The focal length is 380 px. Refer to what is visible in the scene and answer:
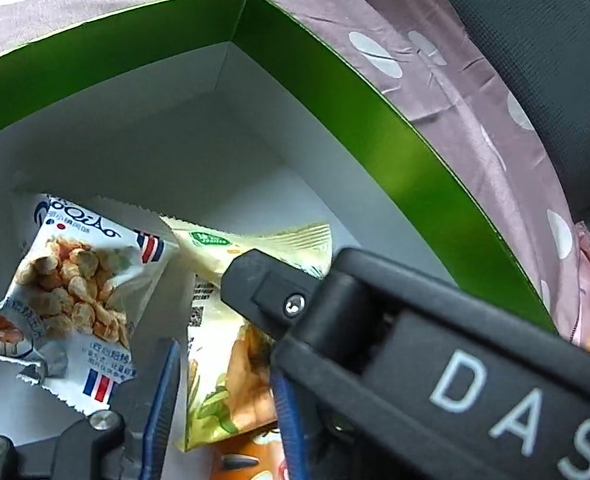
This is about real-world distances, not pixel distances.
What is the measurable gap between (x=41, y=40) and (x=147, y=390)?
117 millimetres

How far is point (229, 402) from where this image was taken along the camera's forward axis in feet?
0.34

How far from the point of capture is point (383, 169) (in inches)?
6.42

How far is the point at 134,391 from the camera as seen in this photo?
81mm

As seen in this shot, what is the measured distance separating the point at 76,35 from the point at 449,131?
343mm

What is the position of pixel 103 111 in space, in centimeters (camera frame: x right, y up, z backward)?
(-8.3, 5.9, -14.4)

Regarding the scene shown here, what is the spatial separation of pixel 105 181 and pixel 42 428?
10.9cm

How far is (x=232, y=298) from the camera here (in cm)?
10.0

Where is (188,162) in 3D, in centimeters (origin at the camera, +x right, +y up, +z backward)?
(-5.1, 3.8, -17.5)

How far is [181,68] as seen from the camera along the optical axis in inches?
6.45

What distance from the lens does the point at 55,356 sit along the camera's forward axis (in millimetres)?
87

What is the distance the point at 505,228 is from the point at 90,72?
352mm

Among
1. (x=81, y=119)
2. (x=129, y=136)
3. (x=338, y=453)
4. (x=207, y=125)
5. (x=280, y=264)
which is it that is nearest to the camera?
(x=338, y=453)

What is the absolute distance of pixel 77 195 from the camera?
5.57 inches

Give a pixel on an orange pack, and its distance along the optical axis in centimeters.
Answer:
[246,474], 10.0 centimeters

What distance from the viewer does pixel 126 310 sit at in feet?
0.38

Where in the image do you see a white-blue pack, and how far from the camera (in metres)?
(70,298), 0.093 metres

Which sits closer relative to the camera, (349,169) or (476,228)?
(476,228)

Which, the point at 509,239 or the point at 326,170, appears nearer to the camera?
the point at 326,170
